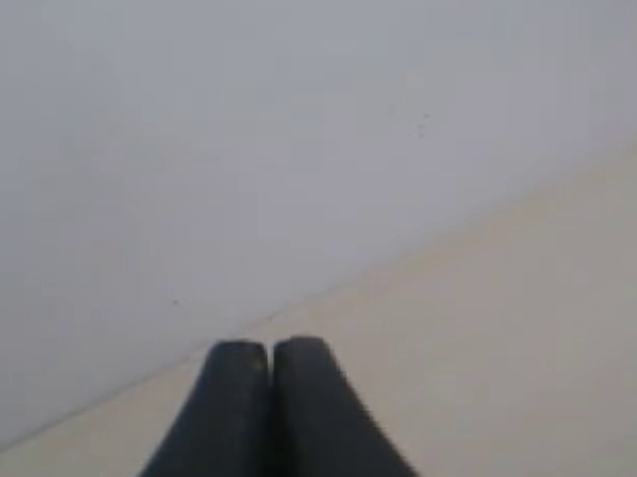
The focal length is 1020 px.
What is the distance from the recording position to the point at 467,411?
20.99 inches

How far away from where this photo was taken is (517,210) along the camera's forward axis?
2.305 feet

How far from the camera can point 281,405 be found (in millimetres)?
102

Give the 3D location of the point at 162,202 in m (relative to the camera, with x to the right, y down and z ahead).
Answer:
(-0.106, -0.024, 0.691)

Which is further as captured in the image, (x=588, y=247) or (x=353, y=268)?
(x=353, y=268)

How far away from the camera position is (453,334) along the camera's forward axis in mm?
600

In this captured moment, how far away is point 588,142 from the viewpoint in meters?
0.704

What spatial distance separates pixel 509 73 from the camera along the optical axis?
675 mm

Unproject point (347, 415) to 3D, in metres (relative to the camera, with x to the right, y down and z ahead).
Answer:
(0.003, 0.017, 0.099)

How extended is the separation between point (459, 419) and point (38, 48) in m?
0.335

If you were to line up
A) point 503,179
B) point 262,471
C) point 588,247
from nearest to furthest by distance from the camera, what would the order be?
point 262,471 < point 588,247 < point 503,179

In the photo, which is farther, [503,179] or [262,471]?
[503,179]

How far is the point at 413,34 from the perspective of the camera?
0.654 m

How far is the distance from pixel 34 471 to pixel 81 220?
0.175m

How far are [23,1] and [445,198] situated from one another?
30.9 centimetres

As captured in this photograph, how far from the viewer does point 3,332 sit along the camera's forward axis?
0.721 metres

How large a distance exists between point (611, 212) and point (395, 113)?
0.485 feet

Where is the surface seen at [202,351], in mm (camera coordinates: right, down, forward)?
(-84, 81, 744)

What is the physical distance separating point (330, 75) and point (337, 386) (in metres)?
0.570

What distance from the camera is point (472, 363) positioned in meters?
0.567

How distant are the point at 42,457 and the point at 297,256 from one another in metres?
0.226

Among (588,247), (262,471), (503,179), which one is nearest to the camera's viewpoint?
(262,471)

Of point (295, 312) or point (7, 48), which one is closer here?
point (7, 48)
